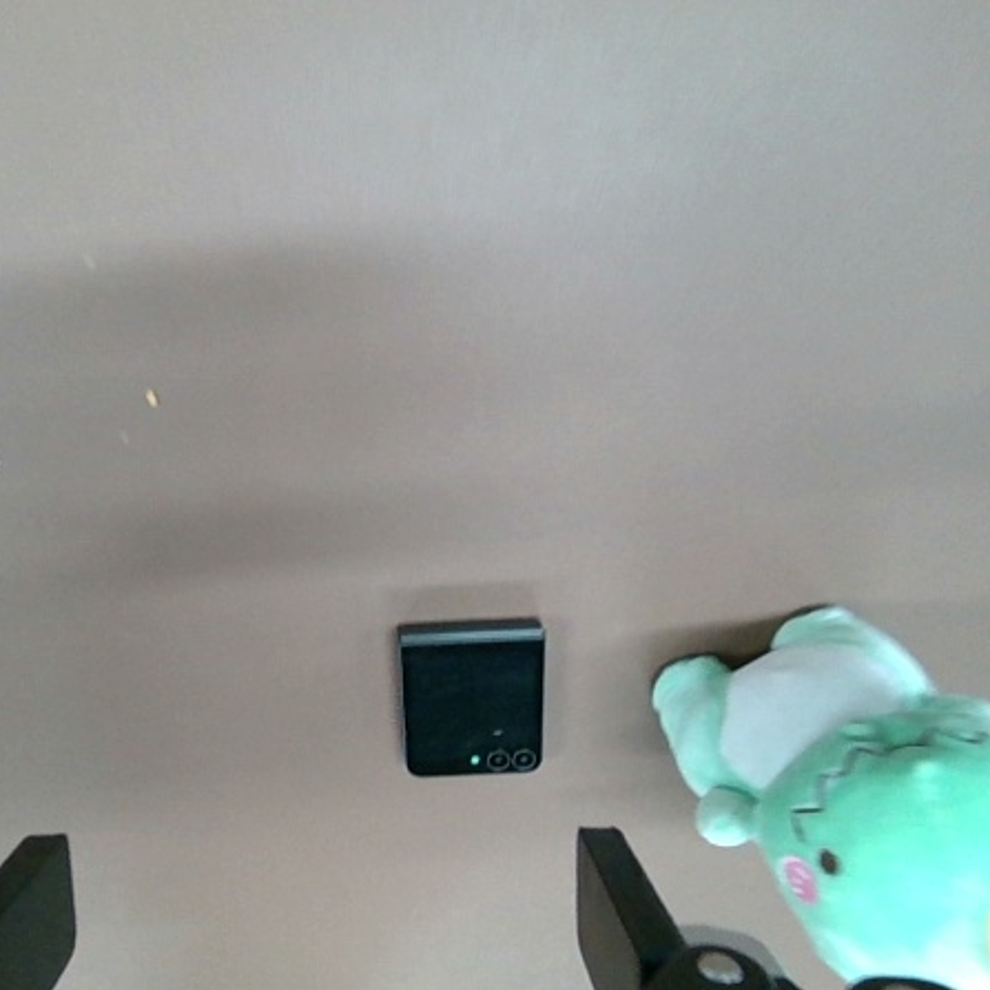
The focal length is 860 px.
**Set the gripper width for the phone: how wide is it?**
70 millimeters

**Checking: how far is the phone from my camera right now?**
425 millimeters

